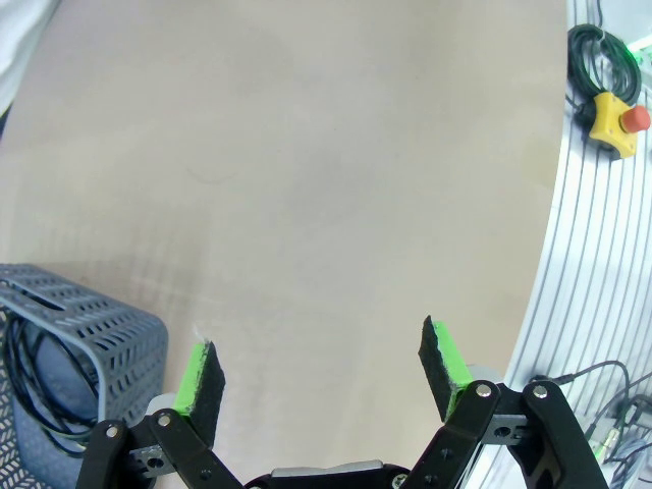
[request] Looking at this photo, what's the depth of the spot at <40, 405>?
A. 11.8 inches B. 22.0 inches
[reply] A
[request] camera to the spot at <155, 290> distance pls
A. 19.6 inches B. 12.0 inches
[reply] B
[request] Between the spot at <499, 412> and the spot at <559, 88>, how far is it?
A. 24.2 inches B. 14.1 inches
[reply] B
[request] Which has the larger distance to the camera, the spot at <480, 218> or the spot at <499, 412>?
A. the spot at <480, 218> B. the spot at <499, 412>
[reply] A
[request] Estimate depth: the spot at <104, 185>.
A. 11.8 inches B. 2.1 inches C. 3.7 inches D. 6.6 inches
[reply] A
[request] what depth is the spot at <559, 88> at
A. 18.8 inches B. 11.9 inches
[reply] B
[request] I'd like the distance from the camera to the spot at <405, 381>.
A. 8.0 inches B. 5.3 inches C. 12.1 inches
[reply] C
